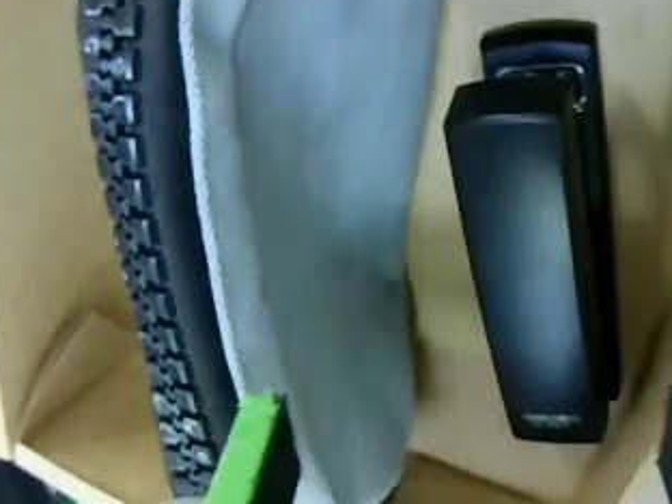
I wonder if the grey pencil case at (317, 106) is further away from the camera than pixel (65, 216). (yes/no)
no
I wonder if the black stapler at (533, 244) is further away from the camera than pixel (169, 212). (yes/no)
yes
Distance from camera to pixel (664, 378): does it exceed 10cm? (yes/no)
yes
